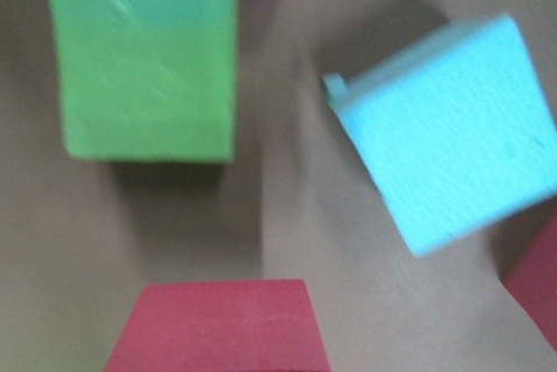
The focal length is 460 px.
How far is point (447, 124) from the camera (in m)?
0.15
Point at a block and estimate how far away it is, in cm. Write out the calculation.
Pixel: (450, 127)
Opposite edges: (367, 168), (543, 94)
Size in the image = √((543 - 367)² + (168 - 94)²) = 191 px
Real size ≈ 5.8 cm
Depth = focal length · real size / size in the image = 460 · 5.8 / 191 = 14.0 cm
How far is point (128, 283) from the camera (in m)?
0.25
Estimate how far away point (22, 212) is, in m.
0.24
